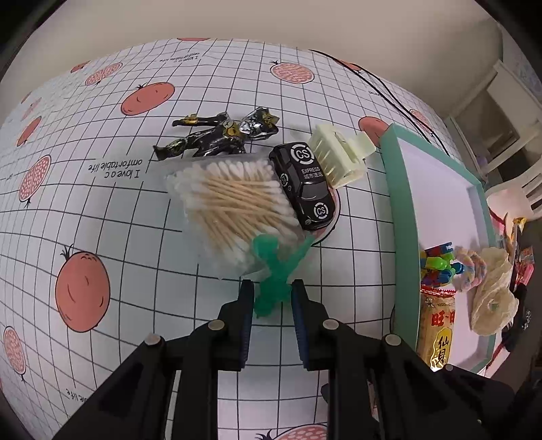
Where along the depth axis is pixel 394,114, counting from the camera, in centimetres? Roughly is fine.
25cm
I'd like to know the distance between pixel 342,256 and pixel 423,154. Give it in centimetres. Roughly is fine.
20cm
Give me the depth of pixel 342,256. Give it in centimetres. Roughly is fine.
15cm
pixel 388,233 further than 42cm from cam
nope
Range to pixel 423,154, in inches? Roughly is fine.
8in
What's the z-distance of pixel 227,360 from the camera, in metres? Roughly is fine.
0.06m
